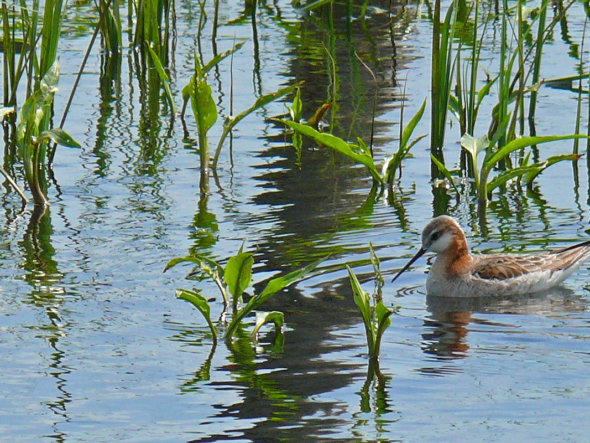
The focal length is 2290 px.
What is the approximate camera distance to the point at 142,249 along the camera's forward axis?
16.3 meters

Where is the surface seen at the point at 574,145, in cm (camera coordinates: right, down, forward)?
(241, -66, 1974)

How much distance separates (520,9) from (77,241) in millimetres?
3746

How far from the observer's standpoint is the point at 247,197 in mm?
18862

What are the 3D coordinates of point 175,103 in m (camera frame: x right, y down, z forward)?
(-1.15, -1.13, 21.93)

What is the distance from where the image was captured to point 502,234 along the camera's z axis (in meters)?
17.6

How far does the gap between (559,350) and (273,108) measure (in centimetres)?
1166

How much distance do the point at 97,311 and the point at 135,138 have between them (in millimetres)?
8097

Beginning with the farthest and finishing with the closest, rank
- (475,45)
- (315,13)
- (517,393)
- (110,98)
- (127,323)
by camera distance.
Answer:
1. (315,13)
2. (110,98)
3. (475,45)
4. (127,323)
5. (517,393)

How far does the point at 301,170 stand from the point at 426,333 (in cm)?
666

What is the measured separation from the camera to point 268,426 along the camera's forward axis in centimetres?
1076

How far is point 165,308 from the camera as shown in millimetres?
14154

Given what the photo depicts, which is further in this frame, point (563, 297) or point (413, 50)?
point (413, 50)

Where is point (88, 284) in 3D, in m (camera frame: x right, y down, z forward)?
(-1.35, 0.41, 14.97)

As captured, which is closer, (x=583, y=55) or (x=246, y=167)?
(x=246, y=167)

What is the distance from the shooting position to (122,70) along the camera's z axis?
26.9m

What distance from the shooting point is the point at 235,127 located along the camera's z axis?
2297 cm

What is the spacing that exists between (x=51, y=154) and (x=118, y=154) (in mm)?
1055

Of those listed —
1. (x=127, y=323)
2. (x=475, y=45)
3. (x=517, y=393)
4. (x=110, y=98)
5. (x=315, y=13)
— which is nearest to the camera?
(x=517, y=393)

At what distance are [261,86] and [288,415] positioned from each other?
557 inches

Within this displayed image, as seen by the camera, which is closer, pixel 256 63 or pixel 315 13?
pixel 256 63

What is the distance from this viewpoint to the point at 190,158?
20.9 m

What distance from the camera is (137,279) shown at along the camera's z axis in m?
15.2
